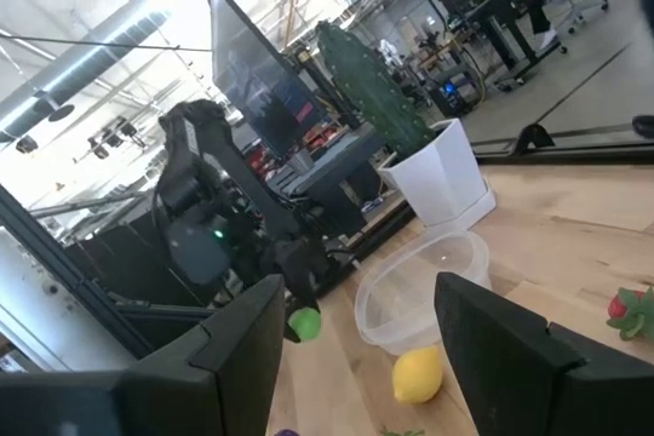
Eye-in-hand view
By how much, and which way, is the red toy strawberry located at (x=638, y=313) off to the side of the gripper? Use a full sentence. The left/right gap between the gripper fingers and the red toy strawberry located at (x=638, y=313) measures 20.2 centimetres to the right.
As the gripper's camera sees it, which way, up or down, to aim at the red toy strawberry located at (x=638, y=313)? Use a full sentence. From the wrist cam's viewpoint, getting the tool on the red toy strawberry located at (x=638, y=313) means going down.
I need the approach-axis distance from the fingertips to the red toy strawberry located at (x=638, y=313). Use a full sentence. For the fingertips to be even with the red toy strawberry located at (x=638, y=313), the arm must advance 12.8 centimetres.
